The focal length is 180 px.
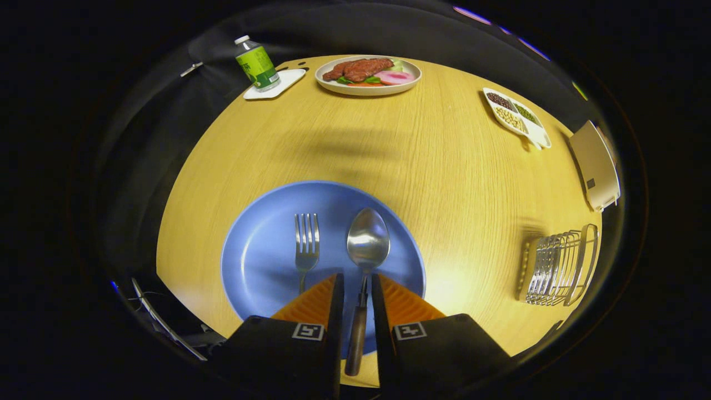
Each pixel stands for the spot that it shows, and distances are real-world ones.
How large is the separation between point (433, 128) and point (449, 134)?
24mm

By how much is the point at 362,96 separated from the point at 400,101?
0.07 m

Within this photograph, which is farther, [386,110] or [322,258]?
[386,110]

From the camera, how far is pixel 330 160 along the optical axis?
0.21 metres

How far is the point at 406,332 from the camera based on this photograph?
0.06m

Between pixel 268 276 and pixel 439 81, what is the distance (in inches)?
19.18

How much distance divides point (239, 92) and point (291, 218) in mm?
824

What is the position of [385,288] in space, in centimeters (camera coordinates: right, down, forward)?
(1.9, 6.6, 11.9)

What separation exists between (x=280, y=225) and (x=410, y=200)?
5.49 inches

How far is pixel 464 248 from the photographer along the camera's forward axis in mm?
163

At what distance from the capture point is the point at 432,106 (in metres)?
0.24

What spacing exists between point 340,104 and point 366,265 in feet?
0.91

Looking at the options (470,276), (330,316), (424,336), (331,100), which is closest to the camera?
(424,336)

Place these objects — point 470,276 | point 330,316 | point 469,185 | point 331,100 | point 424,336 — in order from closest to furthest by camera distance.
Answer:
point 424,336 → point 330,316 → point 470,276 → point 469,185 → point 331,100

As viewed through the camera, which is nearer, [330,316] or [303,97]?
[330,316]

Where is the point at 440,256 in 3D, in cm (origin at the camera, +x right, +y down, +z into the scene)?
(8.1, 5.6, 16.3)

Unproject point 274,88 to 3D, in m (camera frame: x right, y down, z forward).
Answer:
(-0.201, -0.324, 0.304)

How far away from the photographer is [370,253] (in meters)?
0.16

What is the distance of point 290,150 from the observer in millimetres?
226

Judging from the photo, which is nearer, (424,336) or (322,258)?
(424,336)

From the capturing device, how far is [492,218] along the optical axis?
0.17 meters

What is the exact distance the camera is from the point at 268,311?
0.475 feet

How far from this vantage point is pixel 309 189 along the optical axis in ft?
0.59
